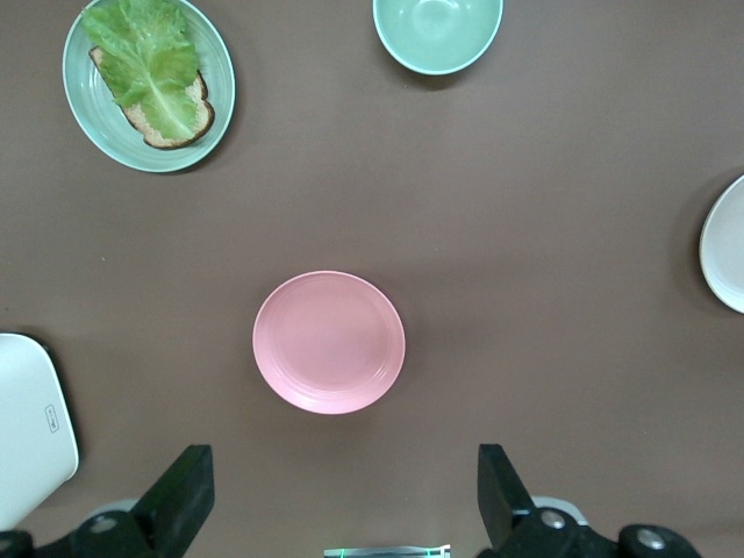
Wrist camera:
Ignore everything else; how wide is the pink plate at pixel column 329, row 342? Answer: 19.9 centimeters
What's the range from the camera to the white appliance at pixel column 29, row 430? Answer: 56.3 centimeters
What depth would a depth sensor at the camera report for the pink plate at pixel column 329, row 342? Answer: 60.7 centimeters
